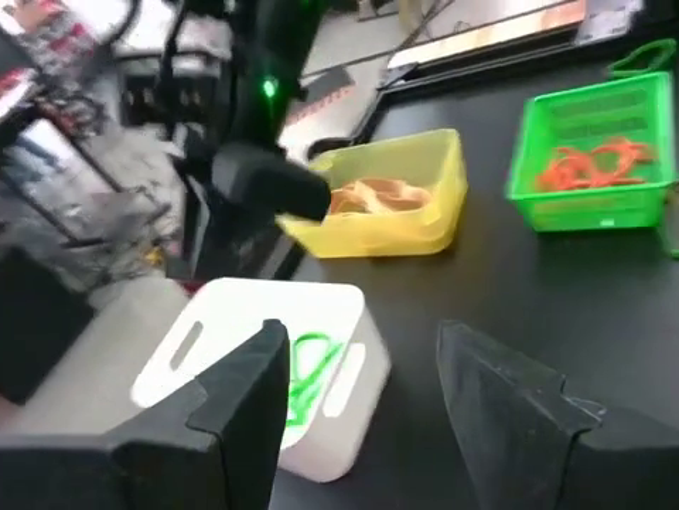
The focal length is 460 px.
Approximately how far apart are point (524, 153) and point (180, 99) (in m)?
0.30

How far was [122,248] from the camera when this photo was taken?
292.5 centimetres

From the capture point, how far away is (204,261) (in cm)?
30.7

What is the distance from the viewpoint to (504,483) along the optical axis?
7.6 centimetres

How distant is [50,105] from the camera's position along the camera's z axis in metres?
2.73

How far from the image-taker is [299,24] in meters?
0.27

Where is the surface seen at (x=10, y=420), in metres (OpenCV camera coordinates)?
(-1.615, 0.809, 2.163)

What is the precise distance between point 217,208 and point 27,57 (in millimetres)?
3144

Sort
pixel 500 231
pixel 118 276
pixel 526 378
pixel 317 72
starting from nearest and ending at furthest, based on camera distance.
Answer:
pixel 526 378, pixel 500 231, pixel 118 276, pixel 317 72

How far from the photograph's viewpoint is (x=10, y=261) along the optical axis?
2.11 meters

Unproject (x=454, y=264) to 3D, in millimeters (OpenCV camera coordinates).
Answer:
(110, 9, 444)

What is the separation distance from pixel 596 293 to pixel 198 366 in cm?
35.5

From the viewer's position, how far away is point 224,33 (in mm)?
267

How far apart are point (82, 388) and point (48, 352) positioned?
37.1 centimetres

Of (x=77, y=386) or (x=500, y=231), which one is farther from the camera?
(x=77, y=386)

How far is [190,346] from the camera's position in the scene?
444 mm

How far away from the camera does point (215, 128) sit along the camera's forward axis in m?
0.28

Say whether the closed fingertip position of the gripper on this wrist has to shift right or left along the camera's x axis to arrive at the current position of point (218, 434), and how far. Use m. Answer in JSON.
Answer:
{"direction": "left", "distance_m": 0.022}

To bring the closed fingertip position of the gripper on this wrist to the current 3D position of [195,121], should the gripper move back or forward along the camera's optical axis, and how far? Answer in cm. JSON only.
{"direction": "forward", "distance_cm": 16.1}

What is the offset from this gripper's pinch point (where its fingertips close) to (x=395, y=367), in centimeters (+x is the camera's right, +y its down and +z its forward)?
(4.1, 7.7, 28.5)

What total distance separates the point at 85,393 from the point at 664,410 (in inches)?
90.03

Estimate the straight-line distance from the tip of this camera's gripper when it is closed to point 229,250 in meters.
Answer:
0.21

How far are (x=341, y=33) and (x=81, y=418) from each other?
135.53 inches

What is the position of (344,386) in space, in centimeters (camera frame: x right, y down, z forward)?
(0.3, 9.5, 33.1)

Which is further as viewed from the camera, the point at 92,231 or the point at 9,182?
the point at 92,231

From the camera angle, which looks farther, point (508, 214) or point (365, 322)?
point (508, 214)

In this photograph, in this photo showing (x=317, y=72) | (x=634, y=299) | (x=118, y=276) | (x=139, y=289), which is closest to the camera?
(x=634, y=299)
